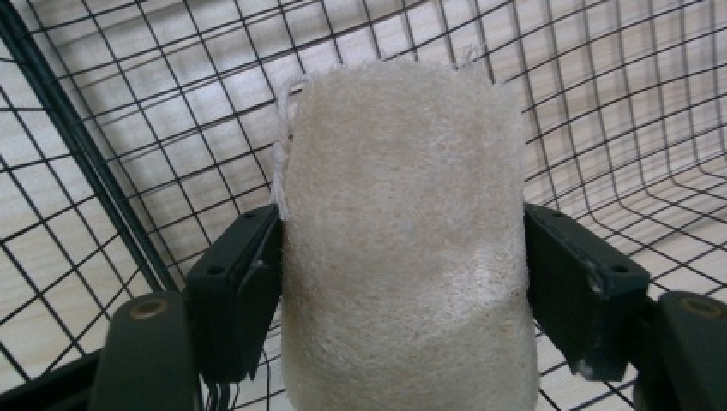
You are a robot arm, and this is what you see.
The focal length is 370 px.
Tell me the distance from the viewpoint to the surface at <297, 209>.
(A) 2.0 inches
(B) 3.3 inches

B

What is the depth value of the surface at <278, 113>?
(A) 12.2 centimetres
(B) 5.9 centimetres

A

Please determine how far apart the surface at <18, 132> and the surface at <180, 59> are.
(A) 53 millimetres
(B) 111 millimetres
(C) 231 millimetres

A

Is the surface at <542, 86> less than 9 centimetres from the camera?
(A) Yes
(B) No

B

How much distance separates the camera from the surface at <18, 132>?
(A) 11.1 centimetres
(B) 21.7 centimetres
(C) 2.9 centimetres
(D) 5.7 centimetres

A

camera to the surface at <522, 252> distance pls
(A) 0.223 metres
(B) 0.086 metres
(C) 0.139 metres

B

